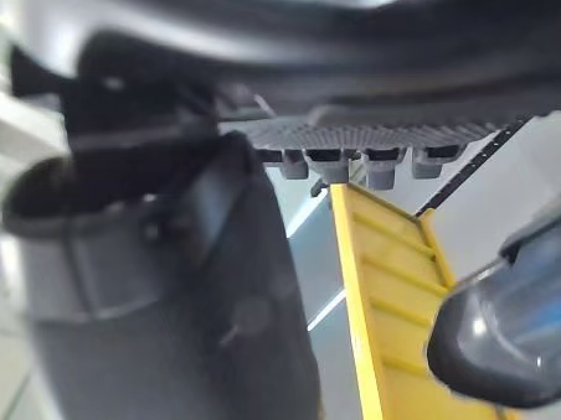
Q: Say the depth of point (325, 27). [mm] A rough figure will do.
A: 52 mm
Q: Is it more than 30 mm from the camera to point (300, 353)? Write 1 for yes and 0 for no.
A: 1
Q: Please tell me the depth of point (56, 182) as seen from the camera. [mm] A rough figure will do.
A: 55 mm
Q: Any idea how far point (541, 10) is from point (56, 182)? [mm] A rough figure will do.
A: 70 mm
